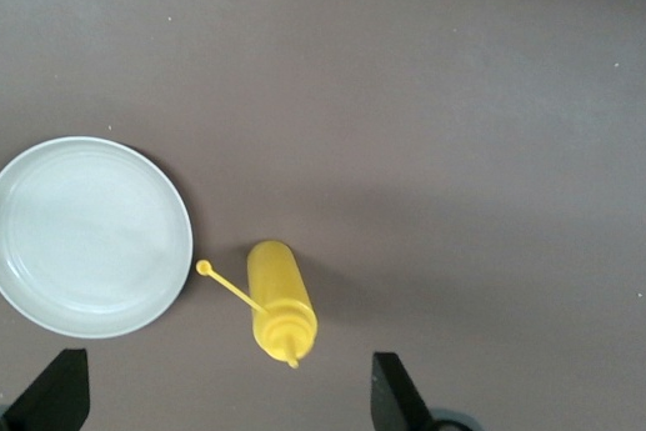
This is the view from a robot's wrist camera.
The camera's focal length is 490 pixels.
With col = int(2 * x / width), which index would the plate at [86, 229] get, column 1 or column 0?
A) column 0
B) column 1
A
Is the plate at [86, 229] closer to the image's left edge than to its right edge?
A) no
B) yes
B
